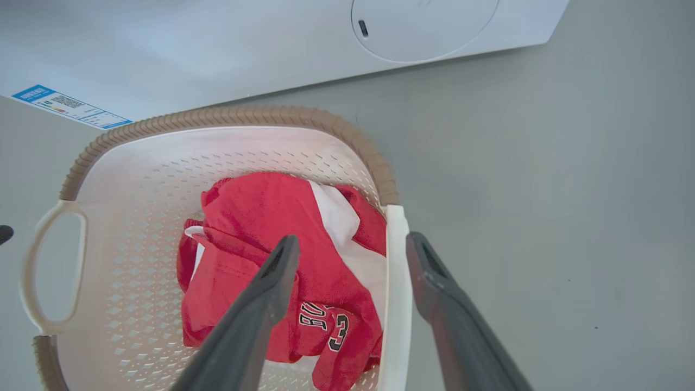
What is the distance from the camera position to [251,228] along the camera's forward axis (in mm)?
238

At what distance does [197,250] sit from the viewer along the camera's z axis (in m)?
0.29

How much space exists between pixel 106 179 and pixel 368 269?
250 millimetres

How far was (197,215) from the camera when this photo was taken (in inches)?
12.14

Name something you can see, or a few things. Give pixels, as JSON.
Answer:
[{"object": "bar", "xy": [397, 283]}]

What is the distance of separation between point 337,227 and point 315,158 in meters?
0.06

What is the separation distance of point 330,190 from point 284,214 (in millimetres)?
45

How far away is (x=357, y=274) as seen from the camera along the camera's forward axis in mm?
210

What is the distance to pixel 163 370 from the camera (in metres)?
0.26

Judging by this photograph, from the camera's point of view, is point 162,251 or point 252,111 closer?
point 252,111

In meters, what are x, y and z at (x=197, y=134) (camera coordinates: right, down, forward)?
(-0.121, -0.050, 0.213)

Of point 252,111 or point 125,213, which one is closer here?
point 252,111

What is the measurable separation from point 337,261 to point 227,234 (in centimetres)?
10.7

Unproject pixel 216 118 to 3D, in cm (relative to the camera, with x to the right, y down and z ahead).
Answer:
(-9.6, -5.7, 19.4)

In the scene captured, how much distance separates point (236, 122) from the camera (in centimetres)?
19.5

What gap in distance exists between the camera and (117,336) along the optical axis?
0.804 feet

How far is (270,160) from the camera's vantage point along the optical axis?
23.3 centimetres
